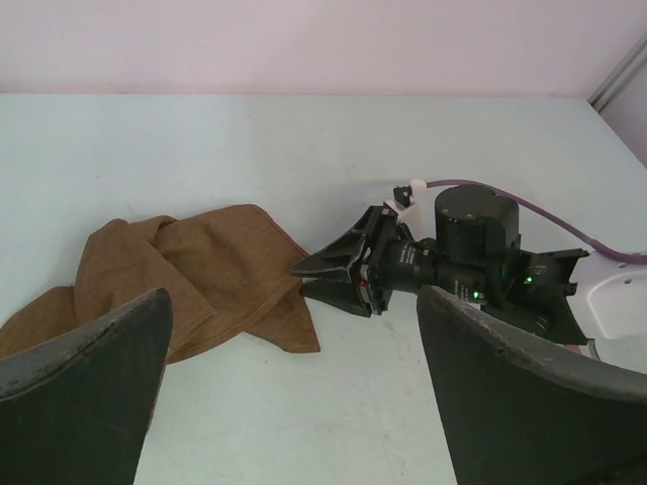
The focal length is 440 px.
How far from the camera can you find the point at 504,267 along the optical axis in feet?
1.29

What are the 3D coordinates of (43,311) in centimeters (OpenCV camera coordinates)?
(-29.1, 7.2, 43.1)

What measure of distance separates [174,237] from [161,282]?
0.08 meters

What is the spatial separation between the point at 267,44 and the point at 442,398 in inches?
25.79

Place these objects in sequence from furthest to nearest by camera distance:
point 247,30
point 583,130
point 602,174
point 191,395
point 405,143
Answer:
point 583,130, point 602,174, point 405,143, point 247,30, point 191,395

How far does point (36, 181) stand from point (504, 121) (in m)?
0.77

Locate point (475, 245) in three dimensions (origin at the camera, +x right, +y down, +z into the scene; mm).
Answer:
(133, 2, 391)

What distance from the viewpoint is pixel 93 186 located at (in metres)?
0.55

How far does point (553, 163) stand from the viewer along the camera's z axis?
2.546 ft

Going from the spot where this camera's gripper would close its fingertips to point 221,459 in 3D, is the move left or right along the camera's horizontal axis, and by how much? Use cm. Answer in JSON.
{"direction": "left", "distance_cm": 8.5}

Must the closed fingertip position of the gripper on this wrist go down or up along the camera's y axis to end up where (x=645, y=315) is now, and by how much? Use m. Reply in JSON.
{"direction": "down", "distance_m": 0.036}

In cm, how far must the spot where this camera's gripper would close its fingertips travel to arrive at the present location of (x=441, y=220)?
27.1

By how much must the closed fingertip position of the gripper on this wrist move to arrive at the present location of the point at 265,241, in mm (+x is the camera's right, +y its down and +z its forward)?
(-60, -19, 374)

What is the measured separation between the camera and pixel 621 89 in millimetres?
917

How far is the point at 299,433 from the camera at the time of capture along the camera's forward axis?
0.43 m

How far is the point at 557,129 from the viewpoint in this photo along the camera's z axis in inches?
33.04

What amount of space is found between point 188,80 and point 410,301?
1.583ft

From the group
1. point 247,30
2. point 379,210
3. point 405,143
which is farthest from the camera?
point 405,143

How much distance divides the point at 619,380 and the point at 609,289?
0.32 meters

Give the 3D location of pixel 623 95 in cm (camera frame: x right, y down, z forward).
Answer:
(60.9, -30.0, 92.0)

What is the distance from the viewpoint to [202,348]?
1.483 ft

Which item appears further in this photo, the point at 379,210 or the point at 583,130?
the point at 583,130

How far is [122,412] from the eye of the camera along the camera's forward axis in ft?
0.35

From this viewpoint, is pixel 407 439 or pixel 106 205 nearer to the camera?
pixel 407 439

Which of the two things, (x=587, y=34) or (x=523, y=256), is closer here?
(x=523, y=256)

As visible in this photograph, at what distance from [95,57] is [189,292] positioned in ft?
1.40

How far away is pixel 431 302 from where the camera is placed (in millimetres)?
137
